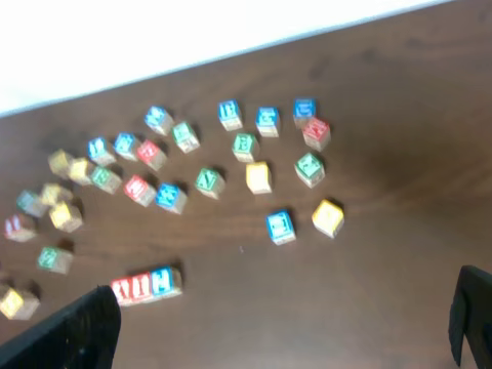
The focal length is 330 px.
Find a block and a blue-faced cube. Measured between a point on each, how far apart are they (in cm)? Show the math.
Block: pixel (280, 224), depth ~ 44.0 cm
Blue-faced cube: pixel (230, 111), depth ~ 53.4 cm
Difference across the image ~ 18.8 cm
Depth difference = 53.4 - 44.0 = 9.4 cm
Total distance = sqrt(difference across the image**2 + depth difference**2) = sqrt(18.8**2 + 9.4**2) = 21.0 cm
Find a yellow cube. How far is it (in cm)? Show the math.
Location: (259, 185)
Opposite edges: (257, 162), (259, 193)
Span in pixels = sqrt((259 - 257)**2 + (193 - 162)**2) = 31 px
Physical span ~ 4.5 cm
Depth = focal length * physical span / span in pixels = 330 * 4.5 / 31 = 47.9 cm
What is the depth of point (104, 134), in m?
0.612
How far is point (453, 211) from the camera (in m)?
0.430
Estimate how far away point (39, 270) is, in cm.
52.8
